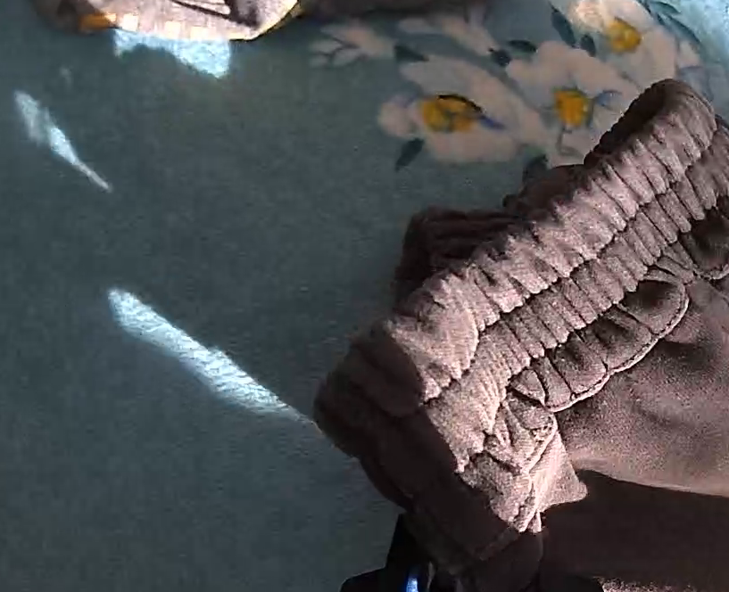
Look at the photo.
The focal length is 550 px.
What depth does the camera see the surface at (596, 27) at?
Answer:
24.4 cm
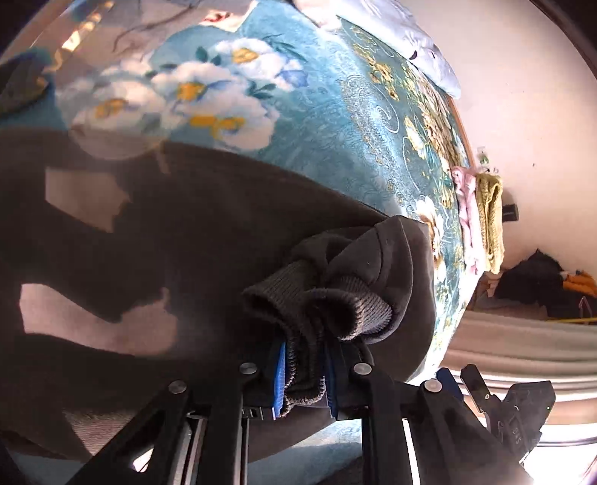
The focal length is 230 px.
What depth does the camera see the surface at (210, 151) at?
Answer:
15.2 cm
